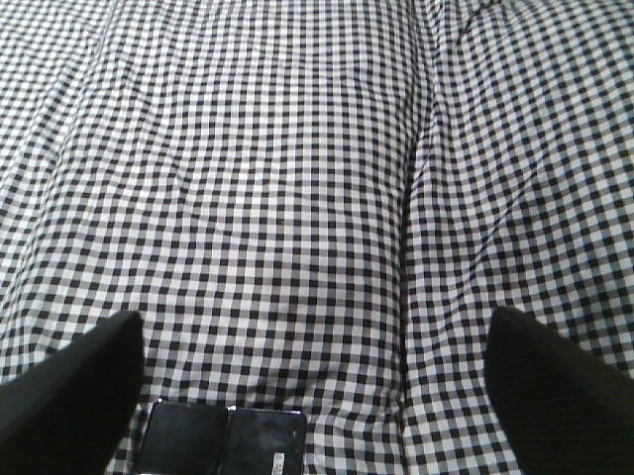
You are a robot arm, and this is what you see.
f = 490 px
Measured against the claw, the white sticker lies left.
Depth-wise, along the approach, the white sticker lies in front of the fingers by 28.1 centimeters.
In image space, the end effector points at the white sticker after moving down.
